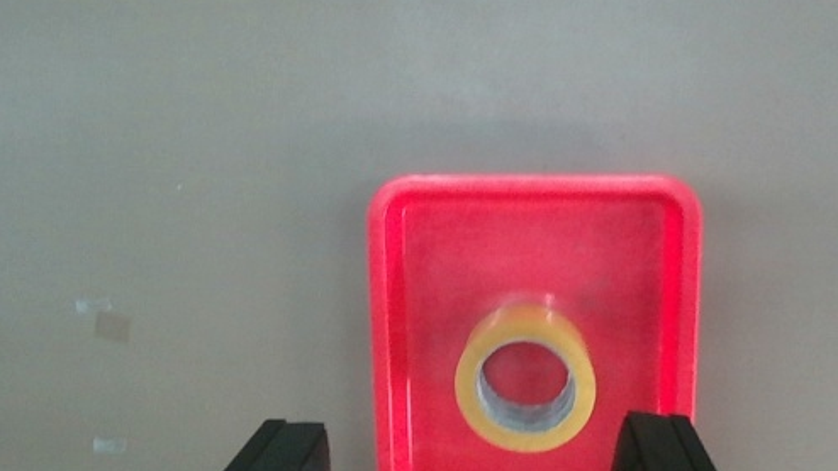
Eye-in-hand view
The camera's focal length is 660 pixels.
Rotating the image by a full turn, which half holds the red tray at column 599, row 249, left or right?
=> right
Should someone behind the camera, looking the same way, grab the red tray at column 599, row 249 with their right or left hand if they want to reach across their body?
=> left
